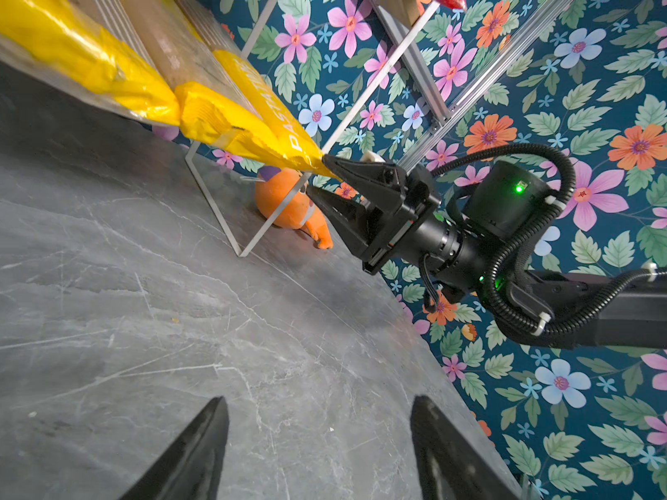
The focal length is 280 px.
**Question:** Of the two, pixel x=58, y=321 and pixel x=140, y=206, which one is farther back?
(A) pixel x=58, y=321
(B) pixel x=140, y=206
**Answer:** B

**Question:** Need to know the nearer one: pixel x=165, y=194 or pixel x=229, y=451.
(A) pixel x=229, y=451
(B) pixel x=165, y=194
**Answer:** A

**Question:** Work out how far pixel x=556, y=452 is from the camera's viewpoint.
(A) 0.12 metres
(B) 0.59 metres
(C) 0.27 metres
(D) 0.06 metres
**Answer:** B

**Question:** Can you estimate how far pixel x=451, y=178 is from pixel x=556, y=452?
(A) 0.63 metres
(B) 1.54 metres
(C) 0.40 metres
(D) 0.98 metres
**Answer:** A

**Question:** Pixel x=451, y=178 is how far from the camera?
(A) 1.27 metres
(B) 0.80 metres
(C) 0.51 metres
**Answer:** B

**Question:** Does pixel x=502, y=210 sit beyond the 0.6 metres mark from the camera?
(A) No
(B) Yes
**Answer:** A

